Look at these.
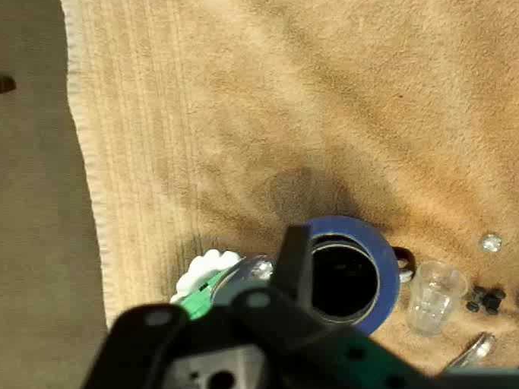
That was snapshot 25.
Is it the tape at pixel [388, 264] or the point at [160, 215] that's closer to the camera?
the tape at pixel [388, 264]
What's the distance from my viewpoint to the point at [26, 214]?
1517 mm
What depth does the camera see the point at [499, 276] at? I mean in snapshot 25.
524 mm
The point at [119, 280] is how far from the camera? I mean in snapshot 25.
612 mm
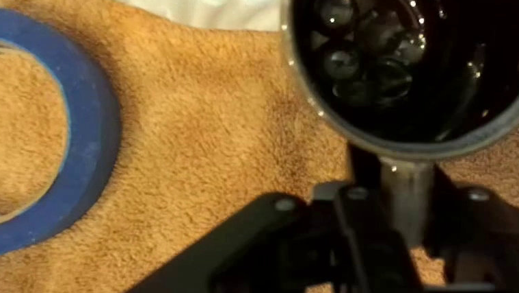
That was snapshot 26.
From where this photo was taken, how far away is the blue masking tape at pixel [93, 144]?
220 mm
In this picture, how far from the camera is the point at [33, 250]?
245 mm
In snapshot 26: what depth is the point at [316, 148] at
246 mm
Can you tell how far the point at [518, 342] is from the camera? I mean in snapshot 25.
539 mm
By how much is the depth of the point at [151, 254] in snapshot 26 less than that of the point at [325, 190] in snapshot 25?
287 mm
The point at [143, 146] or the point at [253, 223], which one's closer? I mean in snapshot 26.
the point at [253, 223]
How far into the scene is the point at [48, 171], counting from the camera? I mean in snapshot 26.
244 mm
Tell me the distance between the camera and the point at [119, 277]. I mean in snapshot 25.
610 mm
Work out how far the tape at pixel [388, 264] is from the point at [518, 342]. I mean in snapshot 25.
212 mm
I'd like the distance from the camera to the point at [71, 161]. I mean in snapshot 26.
220 mm
